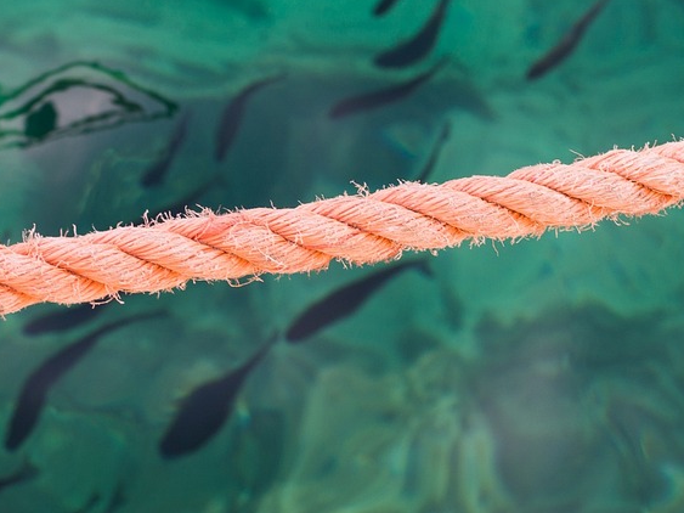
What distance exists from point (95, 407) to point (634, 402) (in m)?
0.64

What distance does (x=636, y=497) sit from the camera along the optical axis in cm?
130

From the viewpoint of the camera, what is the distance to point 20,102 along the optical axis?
48.8 inches

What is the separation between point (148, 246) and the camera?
1.03 meters

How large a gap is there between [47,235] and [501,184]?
53 centimetres

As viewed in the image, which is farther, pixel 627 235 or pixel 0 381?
pixel 627 235

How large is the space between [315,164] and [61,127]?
32 centimetres

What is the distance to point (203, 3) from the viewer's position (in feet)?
4.36

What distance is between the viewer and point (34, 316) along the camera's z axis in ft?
3.94

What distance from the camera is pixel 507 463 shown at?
1282mm

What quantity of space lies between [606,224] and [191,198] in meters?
0.52

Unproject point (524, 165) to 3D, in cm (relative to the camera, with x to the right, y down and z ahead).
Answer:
(23, -12, 139)

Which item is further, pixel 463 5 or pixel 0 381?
pixel 463 5

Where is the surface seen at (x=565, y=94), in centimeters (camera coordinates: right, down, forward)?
(28, -21, 142)

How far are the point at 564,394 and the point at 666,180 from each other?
28cm

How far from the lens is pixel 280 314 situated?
1.27m

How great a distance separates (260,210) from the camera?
109 cm

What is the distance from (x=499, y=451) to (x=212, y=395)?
0.34 meters

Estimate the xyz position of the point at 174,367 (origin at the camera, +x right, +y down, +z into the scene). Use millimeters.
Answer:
(-196, 131, 1227)

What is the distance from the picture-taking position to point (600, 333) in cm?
135
